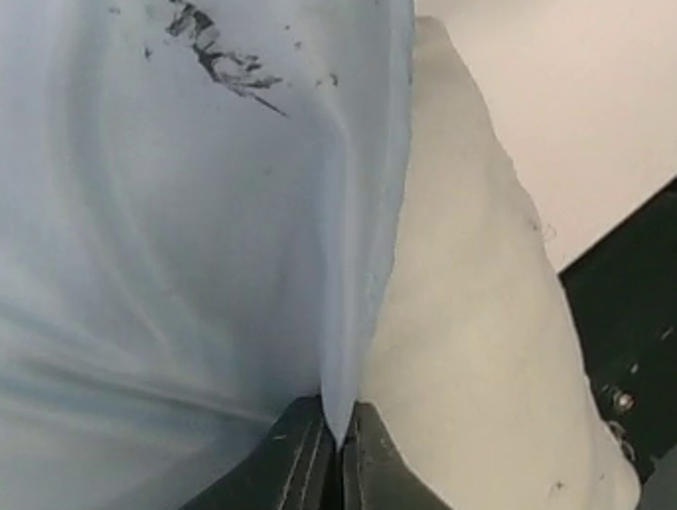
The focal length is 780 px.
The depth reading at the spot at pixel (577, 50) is 35.4cm.
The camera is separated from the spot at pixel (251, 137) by 12.7cm.
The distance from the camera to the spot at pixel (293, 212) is 12.8cm.
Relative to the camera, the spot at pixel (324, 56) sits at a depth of 12.2cm.
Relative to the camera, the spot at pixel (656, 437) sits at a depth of 41.1cm.
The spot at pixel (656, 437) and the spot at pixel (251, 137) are 36.1cm apart.
